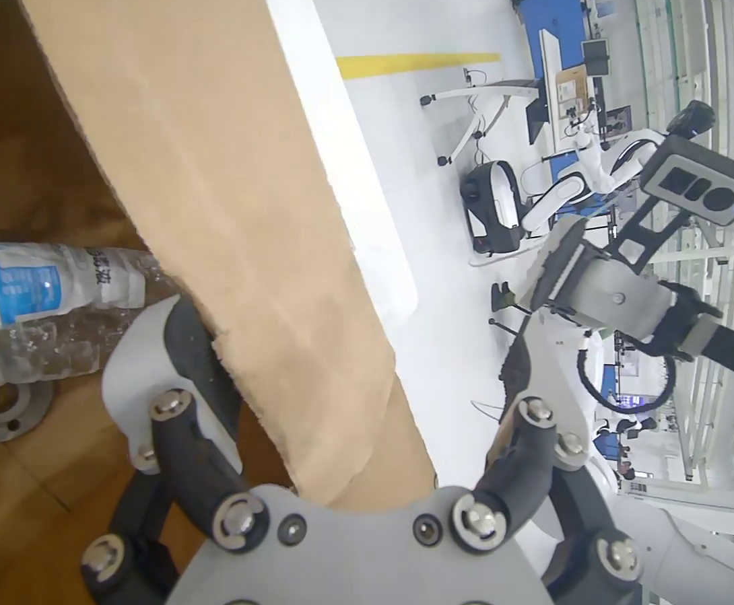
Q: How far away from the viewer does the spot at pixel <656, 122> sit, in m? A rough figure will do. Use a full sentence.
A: Along the camera's viewing axis, the spot at pixel <656, 122> is 5.03 m out.
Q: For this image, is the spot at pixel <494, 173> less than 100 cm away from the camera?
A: nope
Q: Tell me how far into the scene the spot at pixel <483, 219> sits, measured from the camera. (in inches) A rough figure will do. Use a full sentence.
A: The camera sees the spot at pixel <483, 219> at a depth of 97 in.
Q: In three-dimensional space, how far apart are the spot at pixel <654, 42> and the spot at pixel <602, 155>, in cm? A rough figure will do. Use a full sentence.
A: The direct distance between the spot at pixel <654, 42> and the spot at pixel <602, 155> works out to 499 cm.
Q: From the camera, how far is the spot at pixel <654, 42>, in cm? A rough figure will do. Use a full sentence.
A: Seen from the camera, the spot at pixel <654, 42> lies at a depth of 454 cm.
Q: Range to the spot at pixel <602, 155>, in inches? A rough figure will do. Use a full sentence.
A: Along the camera's viewing axis, the spot at pixel <602, 155> is 80 in out.
